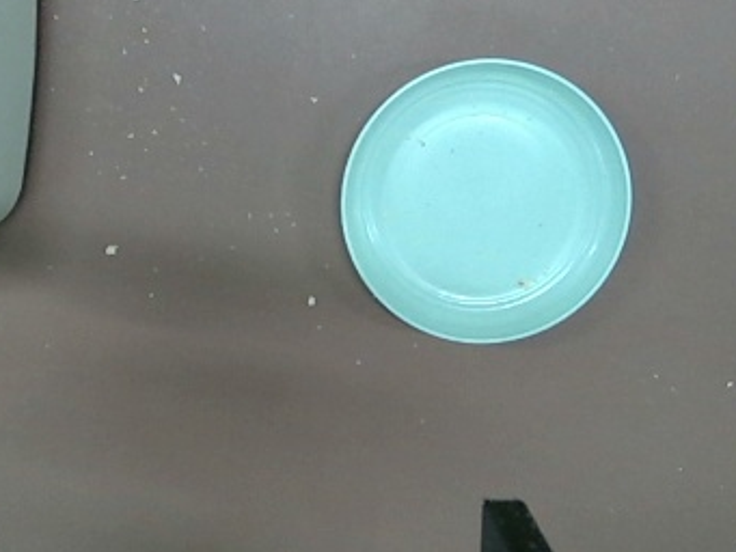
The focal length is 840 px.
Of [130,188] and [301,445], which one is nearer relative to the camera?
[130,188]

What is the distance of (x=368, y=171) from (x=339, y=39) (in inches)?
3.69

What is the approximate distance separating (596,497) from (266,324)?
0.280 m

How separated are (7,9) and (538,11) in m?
0.352

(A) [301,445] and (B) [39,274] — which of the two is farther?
(A) [301,445]

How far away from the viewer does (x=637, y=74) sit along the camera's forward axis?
58.7 cm

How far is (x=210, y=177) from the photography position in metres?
0.590

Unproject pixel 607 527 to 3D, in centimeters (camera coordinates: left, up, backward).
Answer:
(-17.8, -18.8, -66.5)

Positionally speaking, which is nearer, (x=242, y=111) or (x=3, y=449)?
(x=242, y=111)

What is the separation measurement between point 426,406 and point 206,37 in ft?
1.026

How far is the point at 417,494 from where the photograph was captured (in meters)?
0.653

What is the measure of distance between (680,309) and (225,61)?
371mm

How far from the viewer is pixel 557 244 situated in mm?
606

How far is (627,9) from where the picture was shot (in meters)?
0.576

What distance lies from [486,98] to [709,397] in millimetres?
276

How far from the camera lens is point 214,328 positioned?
616 mm

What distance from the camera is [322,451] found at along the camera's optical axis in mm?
643

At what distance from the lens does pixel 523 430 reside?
64.4 cm

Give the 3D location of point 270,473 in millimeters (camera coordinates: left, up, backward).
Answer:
(75, -149, -645)

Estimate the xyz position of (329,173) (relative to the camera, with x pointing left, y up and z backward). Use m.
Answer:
(0.028, 0.073, -0.594)

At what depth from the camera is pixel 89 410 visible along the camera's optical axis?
2.059ft
